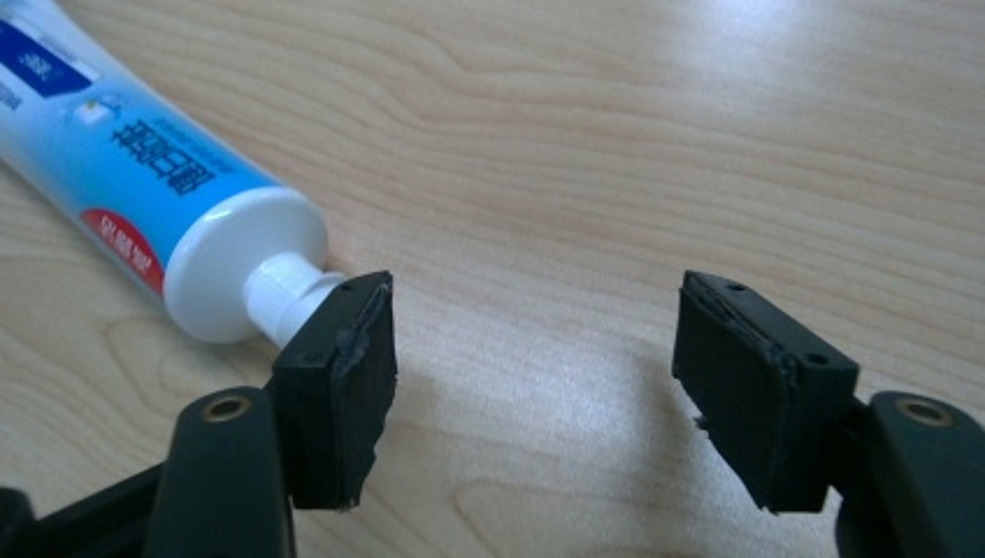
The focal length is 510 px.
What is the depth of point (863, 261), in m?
0.127
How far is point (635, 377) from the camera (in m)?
0.117
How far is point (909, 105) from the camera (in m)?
0.150
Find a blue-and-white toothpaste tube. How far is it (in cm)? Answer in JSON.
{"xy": [217, 238], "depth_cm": 9.8}
